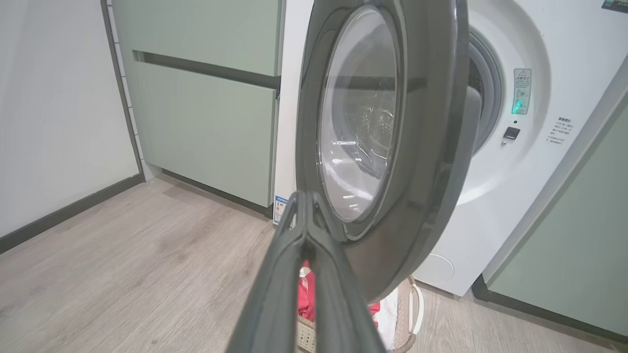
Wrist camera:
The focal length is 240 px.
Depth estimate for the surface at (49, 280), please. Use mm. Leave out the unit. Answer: 588
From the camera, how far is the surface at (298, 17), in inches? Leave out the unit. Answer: 20.0
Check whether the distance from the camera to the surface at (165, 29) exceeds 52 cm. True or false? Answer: True.
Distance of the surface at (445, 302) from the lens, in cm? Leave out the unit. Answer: 66.8
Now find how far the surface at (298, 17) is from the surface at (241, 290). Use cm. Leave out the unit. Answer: 67.5
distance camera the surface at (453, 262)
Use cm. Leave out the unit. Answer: 61.9
